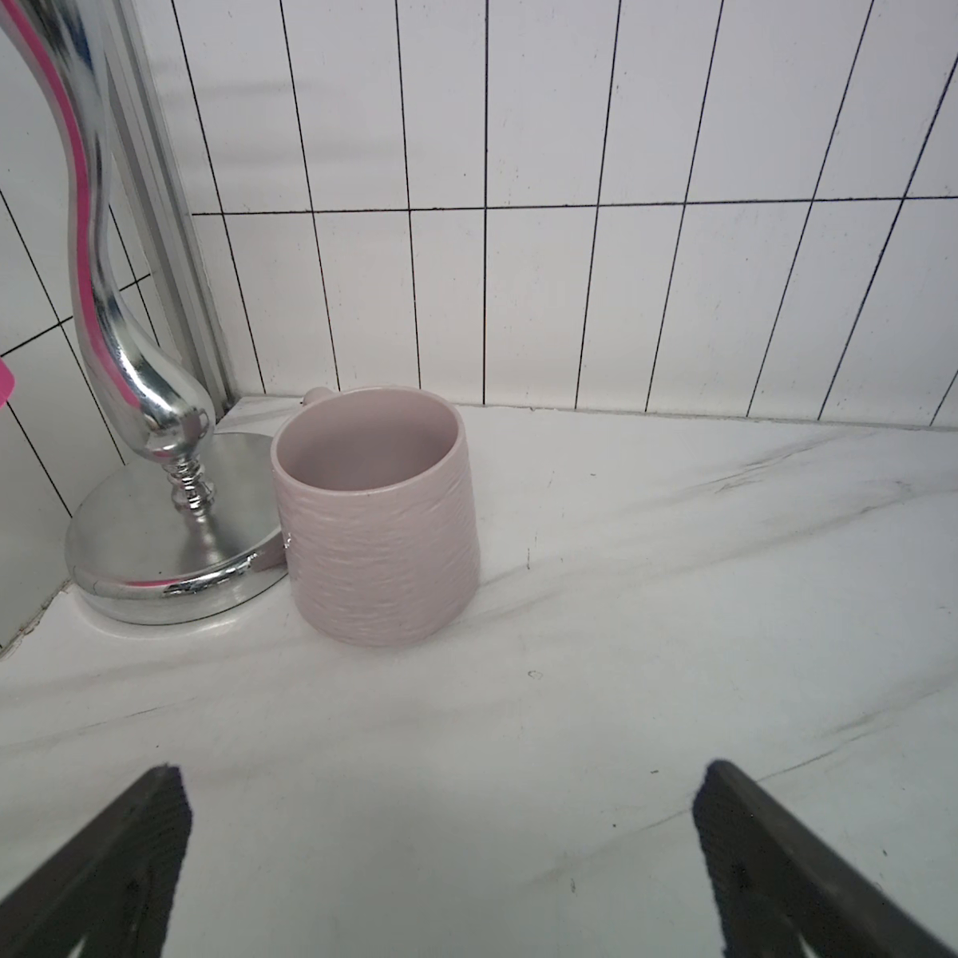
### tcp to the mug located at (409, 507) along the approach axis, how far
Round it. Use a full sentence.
The approach-axis offset between the TCP and the mug located at (409, 507) is 0.13 metres.

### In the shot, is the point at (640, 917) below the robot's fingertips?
Yes.

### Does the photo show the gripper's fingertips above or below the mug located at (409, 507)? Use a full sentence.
In the photo, the gripper's fingertips are below the mug located at (409, 507).

